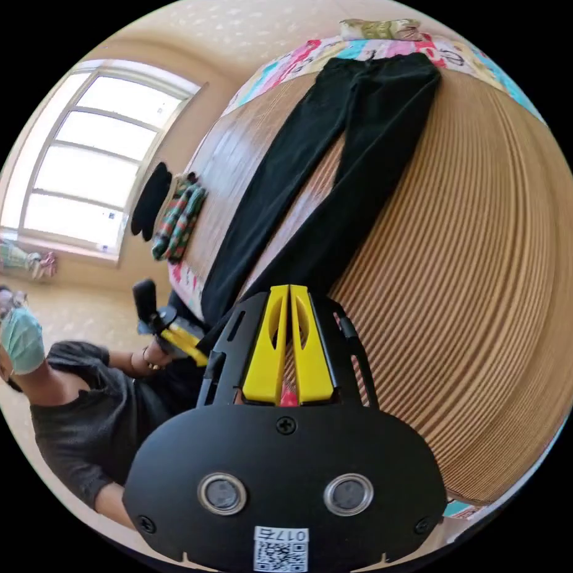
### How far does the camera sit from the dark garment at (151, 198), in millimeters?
About 724 millimeters.

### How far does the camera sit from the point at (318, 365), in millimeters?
About 68 millimeters.

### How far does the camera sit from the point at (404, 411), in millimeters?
About 157 millimeters.

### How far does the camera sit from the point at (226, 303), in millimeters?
About 410 millimeters.

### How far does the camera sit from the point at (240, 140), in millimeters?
About 565 millimeters.

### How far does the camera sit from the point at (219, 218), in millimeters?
About 518 millimeters.

